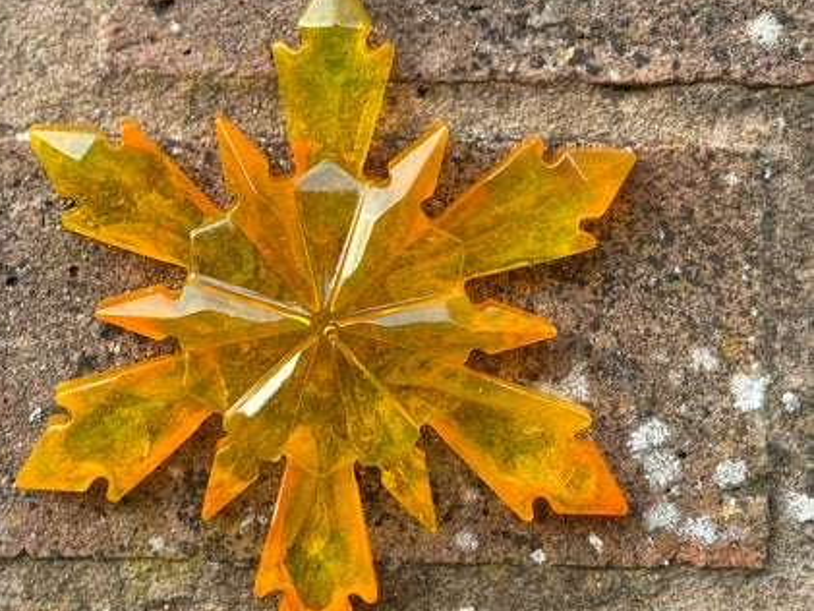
1. For my lab report, what is the width of the orange resin snowflake at 325,320? Measure in centimeters.
Around 10.5 cm
2. Find the distance between the orange resin snowflake at 325,320 and the camera. Measure in centimeters.
Around 26.3 cm
